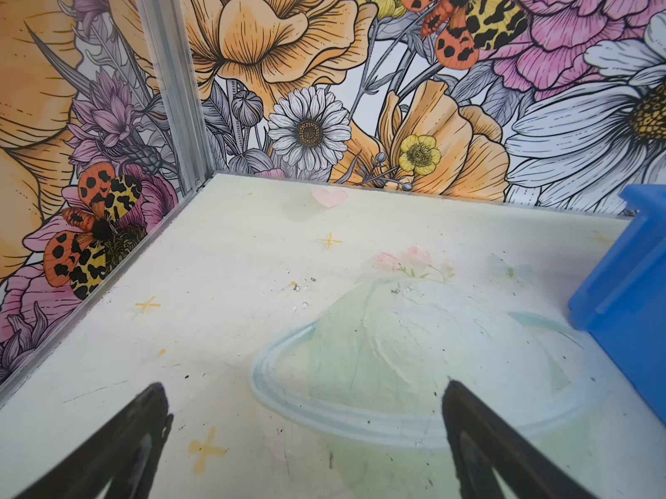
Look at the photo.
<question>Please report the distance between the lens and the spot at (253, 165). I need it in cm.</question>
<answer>48</answer>
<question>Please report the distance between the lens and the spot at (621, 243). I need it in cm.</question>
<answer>23</answer>
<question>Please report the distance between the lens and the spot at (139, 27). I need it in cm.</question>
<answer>32</answer>
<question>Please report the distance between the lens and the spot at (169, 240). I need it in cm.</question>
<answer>32</answer>
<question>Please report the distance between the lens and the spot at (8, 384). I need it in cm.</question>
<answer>23</answer>
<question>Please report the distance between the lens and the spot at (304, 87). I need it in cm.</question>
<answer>39</answer>
